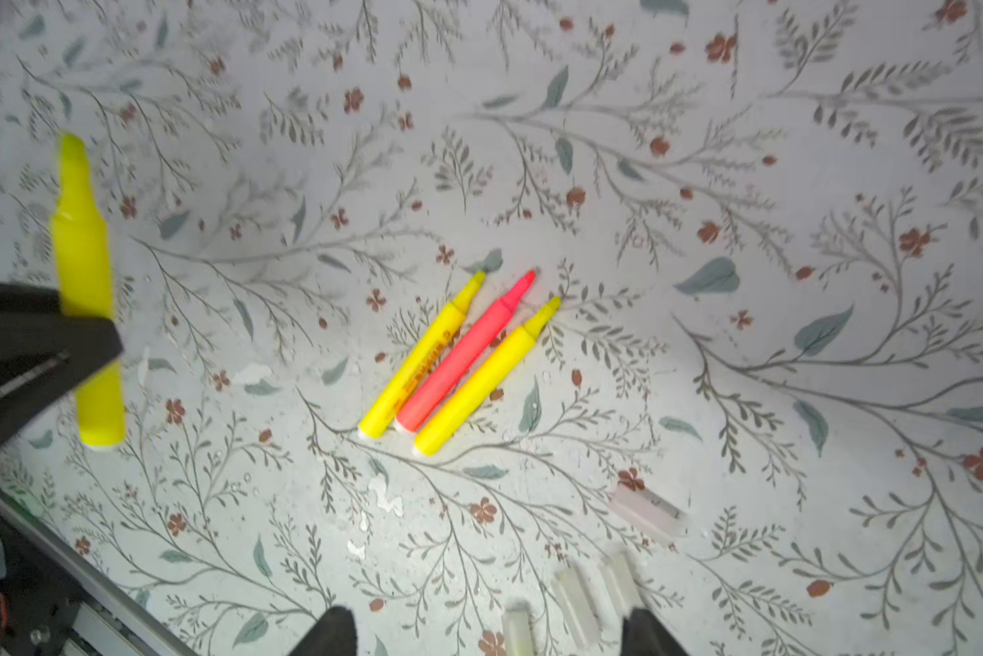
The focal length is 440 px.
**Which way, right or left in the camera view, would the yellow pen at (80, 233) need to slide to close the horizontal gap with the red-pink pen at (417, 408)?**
right

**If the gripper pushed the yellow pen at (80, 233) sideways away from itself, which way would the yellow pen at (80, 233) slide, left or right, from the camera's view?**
left

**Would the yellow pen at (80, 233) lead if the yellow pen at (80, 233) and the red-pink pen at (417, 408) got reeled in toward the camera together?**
yes

